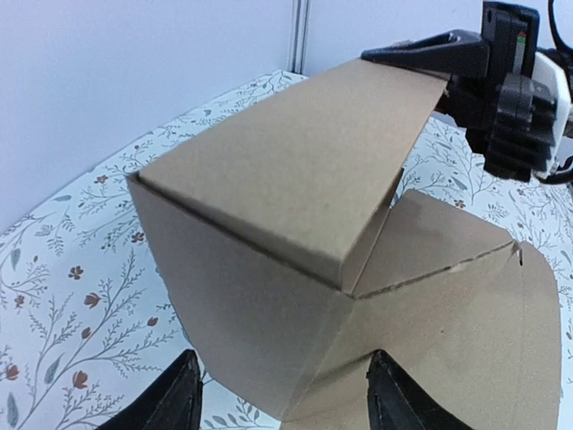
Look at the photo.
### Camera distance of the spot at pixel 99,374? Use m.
0.183

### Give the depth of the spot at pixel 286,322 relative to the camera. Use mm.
75

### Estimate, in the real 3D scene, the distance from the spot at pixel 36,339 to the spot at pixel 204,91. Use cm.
45.6

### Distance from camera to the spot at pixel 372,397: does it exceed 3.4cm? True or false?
true

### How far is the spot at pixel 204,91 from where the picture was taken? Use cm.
50.3

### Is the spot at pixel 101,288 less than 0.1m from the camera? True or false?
false

